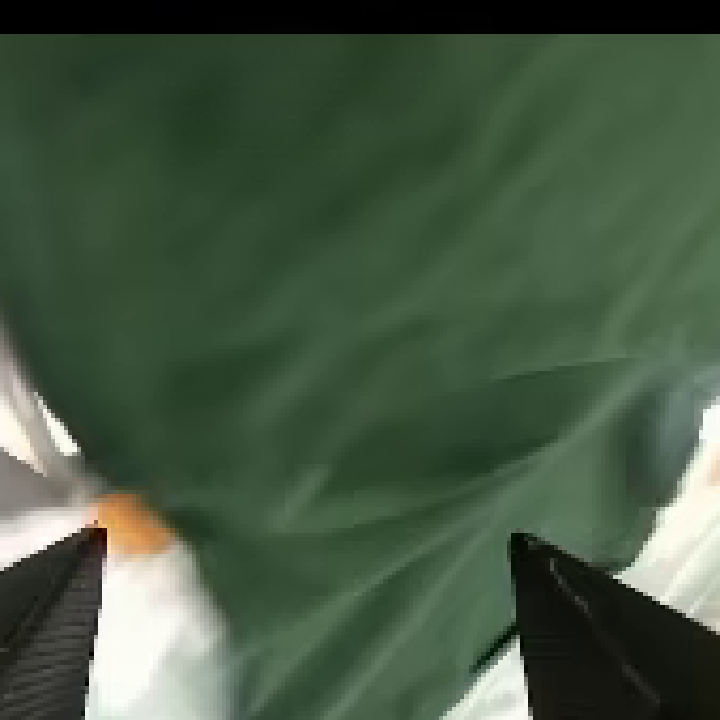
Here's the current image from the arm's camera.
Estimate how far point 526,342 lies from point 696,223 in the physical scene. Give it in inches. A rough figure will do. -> approx. 3 inches
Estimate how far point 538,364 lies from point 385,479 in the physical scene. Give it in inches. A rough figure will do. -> approx. 2 inches
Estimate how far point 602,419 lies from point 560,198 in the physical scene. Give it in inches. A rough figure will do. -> approx. 4 inches
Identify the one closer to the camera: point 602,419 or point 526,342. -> point 526,342
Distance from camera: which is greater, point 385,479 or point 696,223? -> point 696,223
